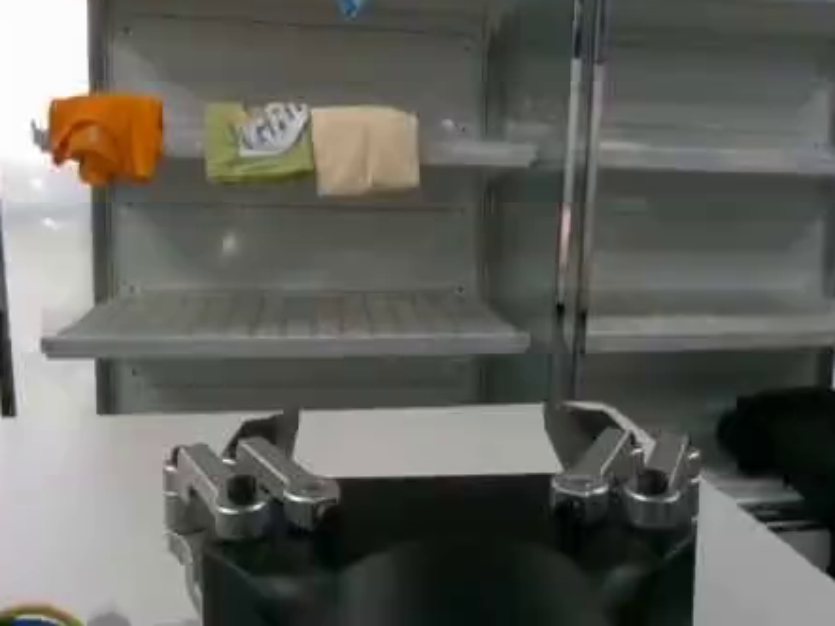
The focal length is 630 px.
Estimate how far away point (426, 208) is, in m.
1.54
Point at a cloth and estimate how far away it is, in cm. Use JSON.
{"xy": [363, 137], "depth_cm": 113.5}
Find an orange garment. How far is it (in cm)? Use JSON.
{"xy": [104, 127], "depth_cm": 106.2}
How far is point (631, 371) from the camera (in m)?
1.65
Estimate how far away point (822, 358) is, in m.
1.74
